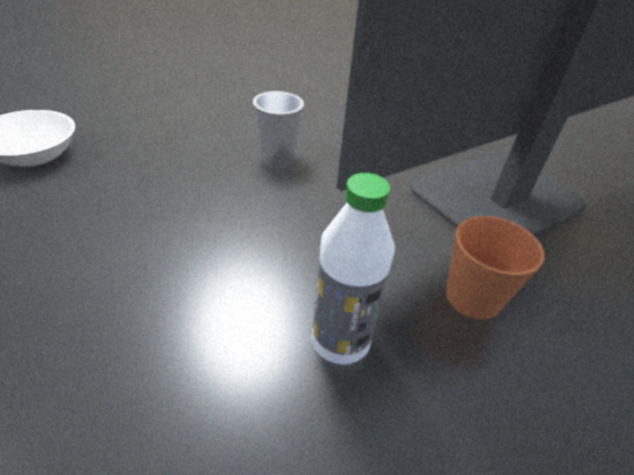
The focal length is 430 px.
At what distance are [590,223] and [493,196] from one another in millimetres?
144

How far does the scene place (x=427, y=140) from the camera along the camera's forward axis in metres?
0.452

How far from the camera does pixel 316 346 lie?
41.3 centimetres

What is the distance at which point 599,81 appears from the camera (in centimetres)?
58.4

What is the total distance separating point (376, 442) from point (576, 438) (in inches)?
6.97

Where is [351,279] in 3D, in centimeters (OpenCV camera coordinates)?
(2.7, 3.3, 33.1)

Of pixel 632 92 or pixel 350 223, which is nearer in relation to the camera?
pixel 350 223

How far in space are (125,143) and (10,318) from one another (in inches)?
13.13

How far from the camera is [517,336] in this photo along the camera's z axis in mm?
445

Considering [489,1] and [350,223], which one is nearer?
[350,223]

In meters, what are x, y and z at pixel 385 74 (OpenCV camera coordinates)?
(0.058, -0.137, 0.366)

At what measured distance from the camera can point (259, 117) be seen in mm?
599

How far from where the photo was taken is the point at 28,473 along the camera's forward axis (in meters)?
0.322

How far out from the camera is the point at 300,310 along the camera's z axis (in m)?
0.452

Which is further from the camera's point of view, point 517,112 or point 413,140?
point 517,112

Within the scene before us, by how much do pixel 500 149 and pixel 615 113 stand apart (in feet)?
1.184

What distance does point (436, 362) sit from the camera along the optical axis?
1.361 ft
